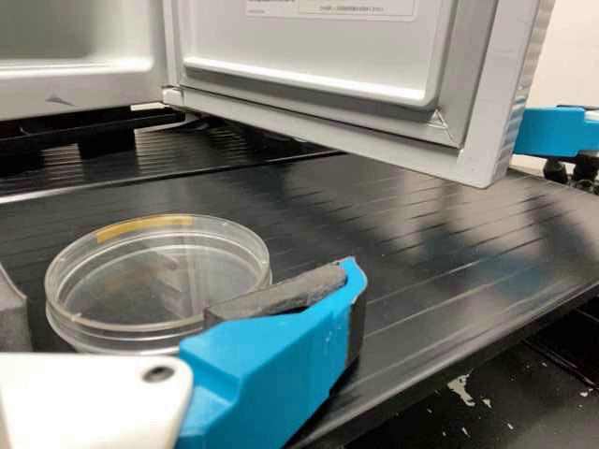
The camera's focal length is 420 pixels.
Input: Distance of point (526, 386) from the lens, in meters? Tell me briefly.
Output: The camera is separated from point (526, 386) by 0.376 meters.
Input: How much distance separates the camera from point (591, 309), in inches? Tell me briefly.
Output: The camera sees point (591, 309) at a depth of 15.2 inches.
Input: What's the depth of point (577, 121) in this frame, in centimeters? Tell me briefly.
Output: Measured from the camera, point (577, 121) is 29.0 centimeters away.
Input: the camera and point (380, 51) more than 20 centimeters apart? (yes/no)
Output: Yes
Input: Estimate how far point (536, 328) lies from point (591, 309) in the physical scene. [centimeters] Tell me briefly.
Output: The distance of point (591, 309) from point (536, 328) is about 23.4 centimeters.
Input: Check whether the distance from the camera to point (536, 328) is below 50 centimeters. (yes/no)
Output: Yes
